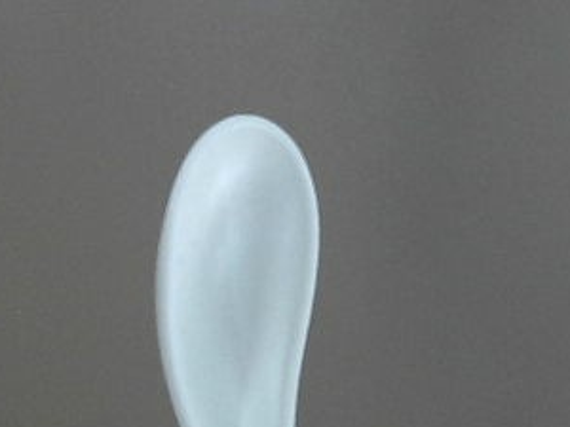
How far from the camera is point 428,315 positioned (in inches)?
12.26

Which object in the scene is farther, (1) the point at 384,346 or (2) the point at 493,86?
(2) the point at 493,86

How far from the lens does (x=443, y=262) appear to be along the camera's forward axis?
1.045 feet

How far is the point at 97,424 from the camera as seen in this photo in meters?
0.266

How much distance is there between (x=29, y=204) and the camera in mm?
275

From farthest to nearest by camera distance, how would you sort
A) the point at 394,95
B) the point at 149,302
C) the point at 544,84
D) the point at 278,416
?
the point at 544,84
the point at 394,95
the point at 149,302
the point at 278,416

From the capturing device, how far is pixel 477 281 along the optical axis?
1.054ft

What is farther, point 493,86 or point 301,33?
point 493,86

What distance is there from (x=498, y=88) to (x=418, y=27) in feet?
0.127

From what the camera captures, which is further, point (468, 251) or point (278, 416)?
point (468, 251)

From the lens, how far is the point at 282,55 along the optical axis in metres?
0.317

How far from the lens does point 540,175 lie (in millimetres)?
341

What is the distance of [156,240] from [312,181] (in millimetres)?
59

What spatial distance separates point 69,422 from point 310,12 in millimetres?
168

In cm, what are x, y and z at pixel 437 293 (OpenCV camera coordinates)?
(5.3, 2.8, 31.5)

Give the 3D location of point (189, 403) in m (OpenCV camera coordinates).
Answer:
(-0.019, 0.038, 0.174)

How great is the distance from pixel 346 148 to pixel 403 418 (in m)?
0.095

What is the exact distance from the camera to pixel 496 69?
1.138 feet

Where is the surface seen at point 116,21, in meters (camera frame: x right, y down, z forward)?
(-0.058, -0.066, 0.299)

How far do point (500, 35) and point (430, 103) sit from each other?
0.045 metres

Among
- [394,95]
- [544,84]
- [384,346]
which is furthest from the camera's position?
[544,84]

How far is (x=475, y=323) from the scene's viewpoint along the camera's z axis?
317 mm

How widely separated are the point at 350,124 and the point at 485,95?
0.058 metres
